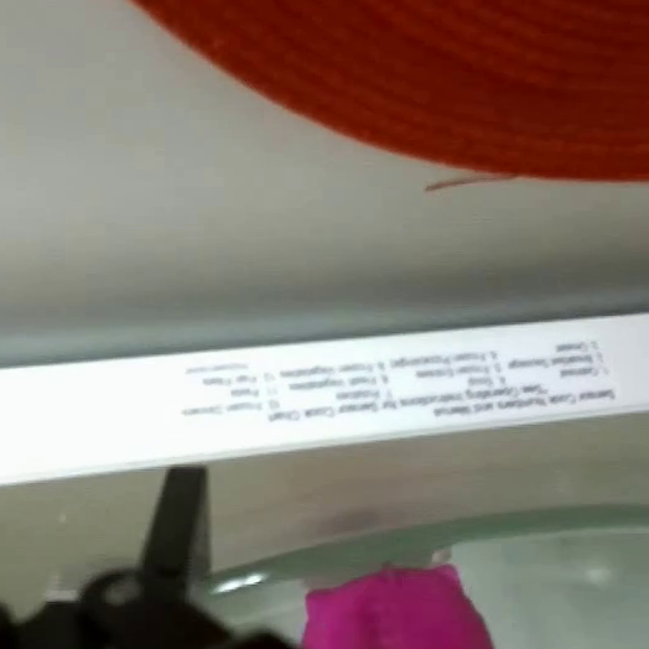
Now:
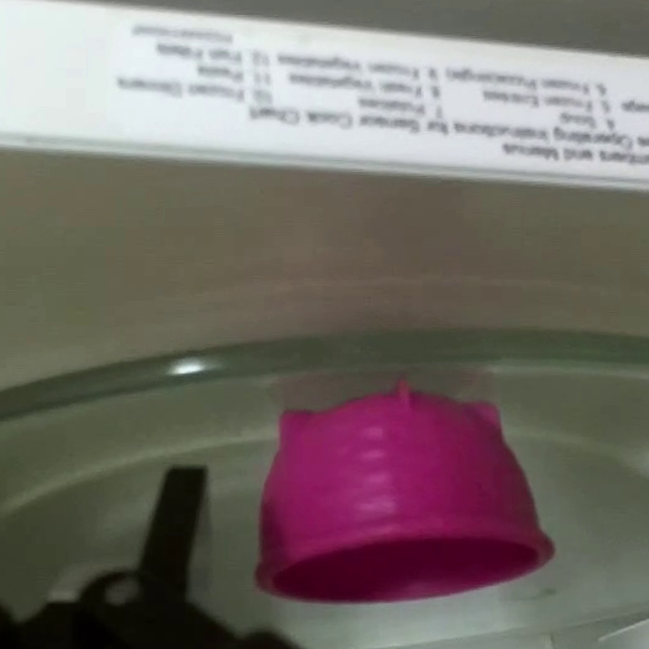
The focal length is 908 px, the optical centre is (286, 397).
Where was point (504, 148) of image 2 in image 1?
[434, 412]
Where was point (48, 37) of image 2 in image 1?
[130, 388]
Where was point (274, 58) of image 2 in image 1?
[277, 375]
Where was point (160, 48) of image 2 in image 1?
[204, 382]
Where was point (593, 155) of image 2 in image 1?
[493, 406]
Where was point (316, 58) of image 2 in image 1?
[304, 369]
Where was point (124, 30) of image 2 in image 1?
[180, 372]
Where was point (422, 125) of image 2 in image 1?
[379, 405]
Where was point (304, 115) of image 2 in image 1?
[302, 413]
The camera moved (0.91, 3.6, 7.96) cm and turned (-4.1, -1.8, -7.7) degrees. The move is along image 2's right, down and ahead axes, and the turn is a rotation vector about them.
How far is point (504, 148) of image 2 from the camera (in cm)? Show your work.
In image 1: (434, 412)
Lens distortion: small
Corrected for the turn = (434, 412) rotated by (4.1, 1.8, 7.7) degrees = (464, 369)
Parallax in y = 369 - 148 = 221 px
Pixels from centre = 369 - 397 = -28 px
Depth = (focal length * move down - pixels from centre * move ahead) / parallax = (908 * 3.6 - (-28) * 7.96) / 221 = (3268.8 - (-222.88)) / 221 = 3491.68 / 221 = 15.8 cm
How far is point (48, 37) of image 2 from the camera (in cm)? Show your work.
In image 1: (130, 388)
Lens distortion: small
Corrected for the turn = (130, 388) rotated by (4.1, 1.8, 7.7) degrees = (166, 304)
Parallax in y = 304 - 37 = 267 px
Pixels from centre = 304 - 397 = -93 px
Depth = (focal length * move down - pixels from centre * move ahead) / parallax = (908 * 3.6 - (-93) * 7.96) / 267 = (3268.8 - (-740.28)) / 267 = 4009.08 / 267 = 15.0 cm
